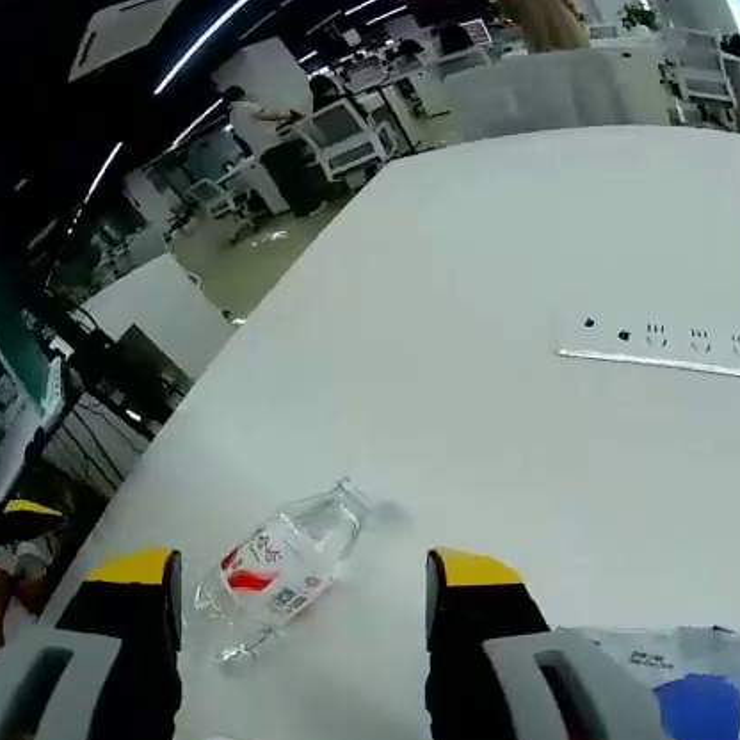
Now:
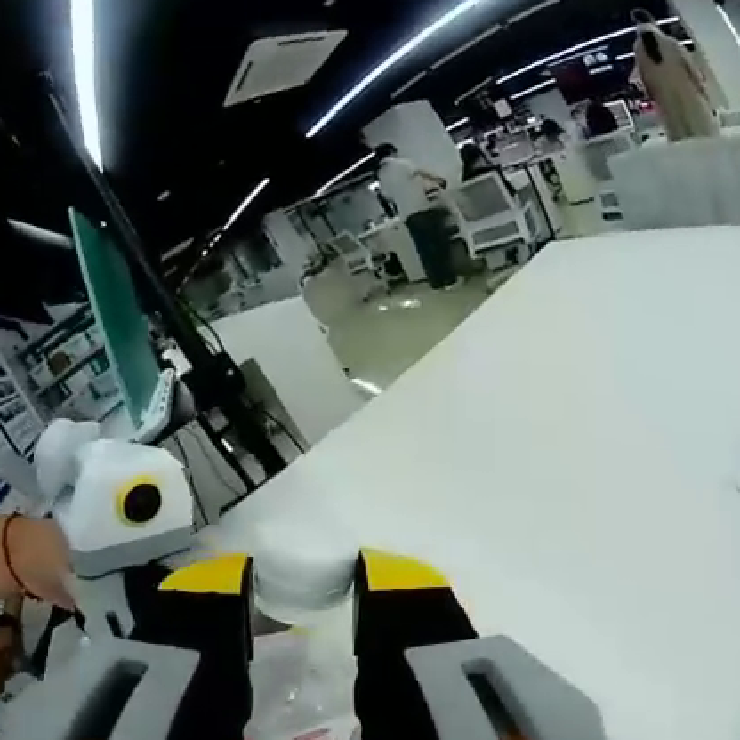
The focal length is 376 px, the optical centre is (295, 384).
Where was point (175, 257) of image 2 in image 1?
[42, 242]
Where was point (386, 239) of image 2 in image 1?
[246, 177]
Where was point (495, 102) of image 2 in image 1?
[344, 32]
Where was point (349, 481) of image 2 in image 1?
[224, 412]
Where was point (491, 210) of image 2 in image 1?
[344, 135]
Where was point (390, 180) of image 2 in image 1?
[241, 123]
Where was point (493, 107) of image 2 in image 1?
[342, 37]
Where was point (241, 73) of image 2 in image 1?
[83, 46]
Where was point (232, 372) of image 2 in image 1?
[108, 346]
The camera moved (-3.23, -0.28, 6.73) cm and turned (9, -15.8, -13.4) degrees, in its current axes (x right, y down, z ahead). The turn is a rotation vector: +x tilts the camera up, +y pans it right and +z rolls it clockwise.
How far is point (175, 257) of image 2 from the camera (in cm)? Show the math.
In image 1: (42, 242)
Lens distortion: too large to triangulate
Estimated depth ~ 507.2 cm
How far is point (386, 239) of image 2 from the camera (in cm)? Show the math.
In image 1: (246, 177)
Lens distortion: too large to triangulate
Estimated depth ~ 410.4 cm
